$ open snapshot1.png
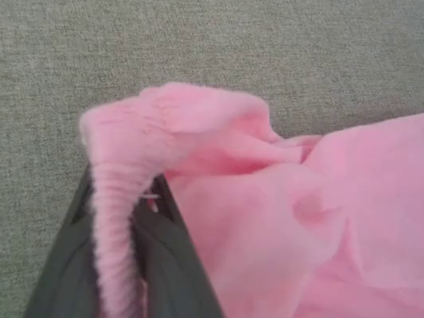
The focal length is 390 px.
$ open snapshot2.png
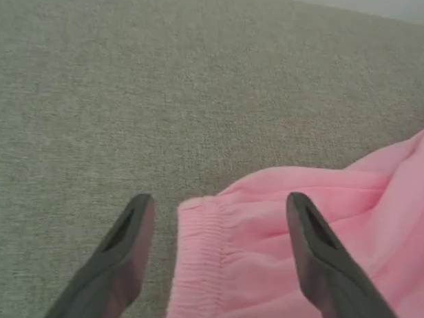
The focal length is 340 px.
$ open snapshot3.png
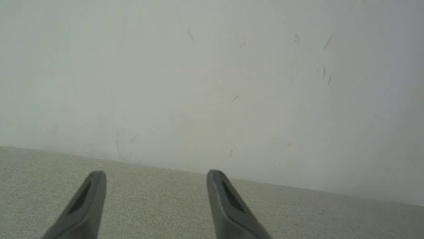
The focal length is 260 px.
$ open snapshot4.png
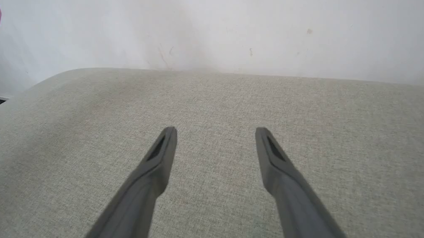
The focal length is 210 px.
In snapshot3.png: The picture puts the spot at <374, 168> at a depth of 27.2 inches.
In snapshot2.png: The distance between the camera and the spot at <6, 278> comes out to 5.8 inches.
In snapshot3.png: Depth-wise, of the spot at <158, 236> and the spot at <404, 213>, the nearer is the spot at <158, 236>.
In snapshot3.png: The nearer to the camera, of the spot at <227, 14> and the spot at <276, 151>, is the spot at <227, 14>.
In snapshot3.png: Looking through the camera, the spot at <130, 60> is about 20.1 inches away.
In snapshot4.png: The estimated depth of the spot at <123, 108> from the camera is 12.3 inches.
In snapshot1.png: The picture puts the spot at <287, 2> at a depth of 9.3 inches.
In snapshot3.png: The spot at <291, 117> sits 23.9 inches from the camera.
